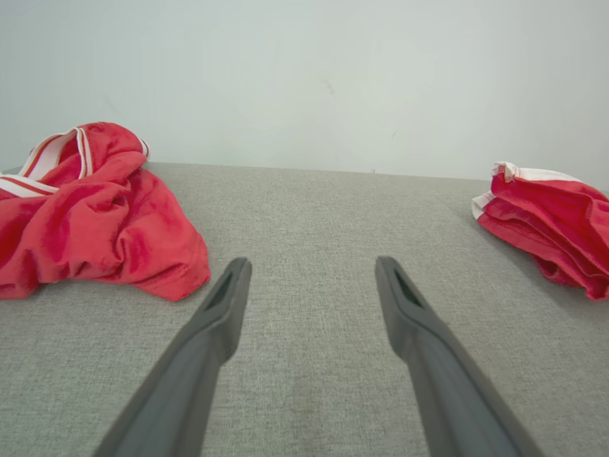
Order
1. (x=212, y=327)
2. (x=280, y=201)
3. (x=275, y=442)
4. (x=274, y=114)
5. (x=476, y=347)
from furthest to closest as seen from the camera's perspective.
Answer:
(x=274, y=114)
(x=280, y=201)
(x=476, y=347)
(x=275, y=442)
(x=212, y=327)

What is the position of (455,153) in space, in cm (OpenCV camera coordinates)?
(35.3, -17.6, 72.5)

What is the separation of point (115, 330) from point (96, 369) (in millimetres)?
24

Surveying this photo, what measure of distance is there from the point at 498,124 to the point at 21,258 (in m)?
0.835

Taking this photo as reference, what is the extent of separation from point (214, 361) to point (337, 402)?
0.114 metres

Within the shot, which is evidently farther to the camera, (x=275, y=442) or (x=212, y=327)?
(x=275, y=442)

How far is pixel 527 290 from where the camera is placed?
0.247 meters

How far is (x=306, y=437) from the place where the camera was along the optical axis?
0.496 feet

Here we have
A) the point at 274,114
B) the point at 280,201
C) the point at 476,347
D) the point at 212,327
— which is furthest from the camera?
the point at 274,114

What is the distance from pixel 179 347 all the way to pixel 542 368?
0.225 metres

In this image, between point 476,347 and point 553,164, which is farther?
point 553,164

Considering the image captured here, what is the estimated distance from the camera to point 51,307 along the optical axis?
0.195 meters

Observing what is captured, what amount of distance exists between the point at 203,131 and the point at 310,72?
9.70 inches

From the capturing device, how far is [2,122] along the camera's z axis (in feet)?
1.945

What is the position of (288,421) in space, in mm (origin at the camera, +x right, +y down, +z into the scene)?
(-8, 95, 156)

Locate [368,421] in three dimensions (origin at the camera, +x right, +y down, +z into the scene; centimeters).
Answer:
(3.2, 9.8, 15.9)

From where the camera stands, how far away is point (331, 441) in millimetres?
151

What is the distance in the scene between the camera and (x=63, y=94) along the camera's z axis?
577mm

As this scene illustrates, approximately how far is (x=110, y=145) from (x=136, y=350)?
232 millimetres

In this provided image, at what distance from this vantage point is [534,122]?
700mm

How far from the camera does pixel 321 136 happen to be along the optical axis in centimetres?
67.1

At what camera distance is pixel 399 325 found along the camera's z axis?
0.264ft
